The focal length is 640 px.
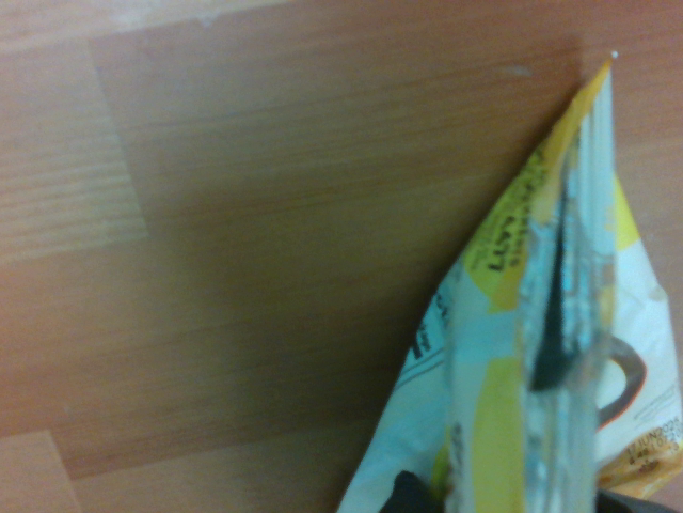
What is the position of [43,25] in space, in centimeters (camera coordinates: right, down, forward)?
(-5.7, -4.5, 12.5)

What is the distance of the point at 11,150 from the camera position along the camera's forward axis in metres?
0.132

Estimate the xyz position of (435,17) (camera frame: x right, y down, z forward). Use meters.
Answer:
(0.019, -0.048, 0.132)

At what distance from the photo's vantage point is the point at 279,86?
132mm

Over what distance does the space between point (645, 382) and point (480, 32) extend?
0.084 metres

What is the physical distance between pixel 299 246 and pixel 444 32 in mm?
54

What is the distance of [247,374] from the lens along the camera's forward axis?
6.04 inches

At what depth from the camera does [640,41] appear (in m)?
0.137

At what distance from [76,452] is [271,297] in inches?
2.42

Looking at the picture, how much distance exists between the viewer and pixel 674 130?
14.3cm

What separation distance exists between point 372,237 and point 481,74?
4.1cm

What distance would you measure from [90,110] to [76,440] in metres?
0.078

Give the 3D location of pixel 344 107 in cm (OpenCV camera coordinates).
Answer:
(0.1, -3.1, 13.5)

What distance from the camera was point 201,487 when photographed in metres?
0.163

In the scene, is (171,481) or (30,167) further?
(171,481)

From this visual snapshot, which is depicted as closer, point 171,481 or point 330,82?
point 330,82

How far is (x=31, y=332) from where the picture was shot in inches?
5.71

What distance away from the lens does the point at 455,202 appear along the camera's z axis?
144 mm

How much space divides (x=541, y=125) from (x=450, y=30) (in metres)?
0.028

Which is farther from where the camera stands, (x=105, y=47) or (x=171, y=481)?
(x=171, y=481)

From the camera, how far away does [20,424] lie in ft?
0.500
